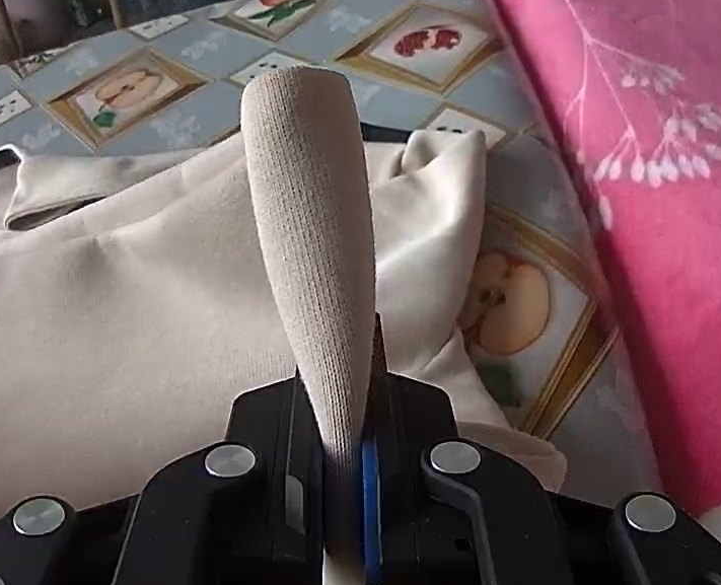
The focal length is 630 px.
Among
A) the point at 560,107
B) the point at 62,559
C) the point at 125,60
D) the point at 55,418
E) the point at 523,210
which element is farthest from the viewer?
the point at 125,60

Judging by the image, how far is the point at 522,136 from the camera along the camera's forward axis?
0.418 meters

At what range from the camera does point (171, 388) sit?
147 mm

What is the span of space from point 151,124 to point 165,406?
415mm

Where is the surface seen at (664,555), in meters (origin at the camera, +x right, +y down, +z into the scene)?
(0.037, 0.034, 0.066)

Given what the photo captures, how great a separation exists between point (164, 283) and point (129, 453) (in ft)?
0.148

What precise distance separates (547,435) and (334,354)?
0.709ft

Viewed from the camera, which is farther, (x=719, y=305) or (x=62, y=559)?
(x=719, y=305)

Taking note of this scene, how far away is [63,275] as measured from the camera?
0.159m

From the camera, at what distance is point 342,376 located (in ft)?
0.301

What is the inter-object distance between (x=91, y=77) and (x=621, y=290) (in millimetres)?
526

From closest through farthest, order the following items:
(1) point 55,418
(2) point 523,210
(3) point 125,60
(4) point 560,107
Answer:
(1) point 55,418, (2) point 523,210, (4) point 560,107, (3) point 125,60

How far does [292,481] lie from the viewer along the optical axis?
3.31 inches

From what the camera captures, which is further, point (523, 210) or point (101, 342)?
point (523, 210)

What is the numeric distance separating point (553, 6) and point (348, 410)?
55.3 cm

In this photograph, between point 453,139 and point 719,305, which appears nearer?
point 719,305

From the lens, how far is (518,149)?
409 millimetres

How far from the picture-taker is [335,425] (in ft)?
0.303

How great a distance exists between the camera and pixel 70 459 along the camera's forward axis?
14.0 centimetres

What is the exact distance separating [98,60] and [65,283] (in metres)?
0.532

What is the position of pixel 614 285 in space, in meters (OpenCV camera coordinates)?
(0.156, 0.000, 0.363)

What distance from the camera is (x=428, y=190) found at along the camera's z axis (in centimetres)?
36.2

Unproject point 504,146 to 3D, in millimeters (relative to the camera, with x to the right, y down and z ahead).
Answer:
(99, -98, 411)
